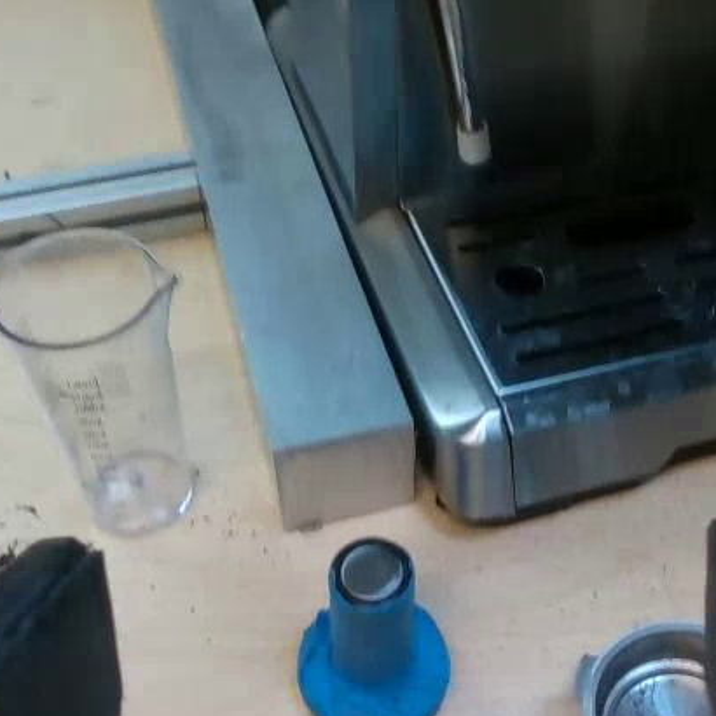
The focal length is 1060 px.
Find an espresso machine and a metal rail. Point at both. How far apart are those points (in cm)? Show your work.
Espresso machine: pixel (647, 278), depth: about 40.8 cm
Metal rail: pixel (271, 226), depth: about 44.0 cm
Offset across the image: about 15.0 cm
Depth offset = 44.0 - 40.8 = 3.2 cm
Distance = sqrt(offset across the image^2 + depth offset^2) = sqrt(15.0^2 + 3.2^2) = 15.3 cm
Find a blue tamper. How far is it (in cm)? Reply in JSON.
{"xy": [372, 648], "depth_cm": 32.2}
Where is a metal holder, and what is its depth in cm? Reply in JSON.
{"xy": [654, 701], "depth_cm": 32.6}
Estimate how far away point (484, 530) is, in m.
0.396
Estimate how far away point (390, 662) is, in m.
0.330
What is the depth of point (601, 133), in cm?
44.6
